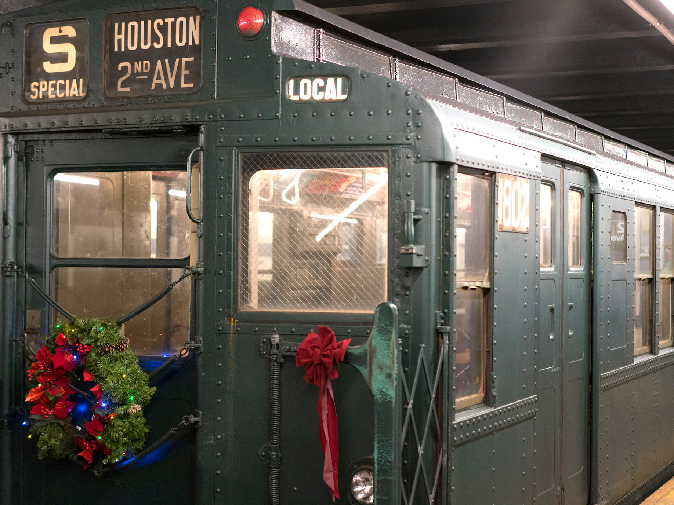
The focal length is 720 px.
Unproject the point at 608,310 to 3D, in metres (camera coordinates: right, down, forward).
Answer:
(2.27, 0.48, 6.03)

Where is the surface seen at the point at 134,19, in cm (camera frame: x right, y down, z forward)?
(-115, -133, 407)

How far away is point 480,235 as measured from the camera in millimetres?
4172

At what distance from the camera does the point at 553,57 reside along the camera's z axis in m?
7.75

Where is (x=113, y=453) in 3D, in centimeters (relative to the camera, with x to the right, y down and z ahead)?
(-123, 111, 397)

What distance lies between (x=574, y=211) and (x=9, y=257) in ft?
13.3

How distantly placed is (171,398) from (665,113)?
8335mm

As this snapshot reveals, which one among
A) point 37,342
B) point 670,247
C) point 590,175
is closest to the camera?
point 37,342

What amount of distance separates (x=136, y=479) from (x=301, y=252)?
1706mm

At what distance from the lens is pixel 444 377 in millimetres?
3774

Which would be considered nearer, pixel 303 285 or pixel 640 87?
pixel 303 285

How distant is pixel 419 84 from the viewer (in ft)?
14.1

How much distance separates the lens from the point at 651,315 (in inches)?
283

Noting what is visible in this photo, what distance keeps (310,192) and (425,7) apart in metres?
3.16

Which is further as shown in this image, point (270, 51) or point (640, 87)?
point (640, 87)

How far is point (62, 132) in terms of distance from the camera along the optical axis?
14.1ft

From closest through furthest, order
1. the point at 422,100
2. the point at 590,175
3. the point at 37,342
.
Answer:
the point at 422,100, the point at 37,342, the point at 590,175

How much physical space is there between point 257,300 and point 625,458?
4.13 meters

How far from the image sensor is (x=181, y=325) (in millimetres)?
4308

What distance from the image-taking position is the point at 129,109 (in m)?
4.07

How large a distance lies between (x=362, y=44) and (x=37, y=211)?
2211 mm

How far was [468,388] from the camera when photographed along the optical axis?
4129mm

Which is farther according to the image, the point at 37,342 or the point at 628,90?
the point at 628,90
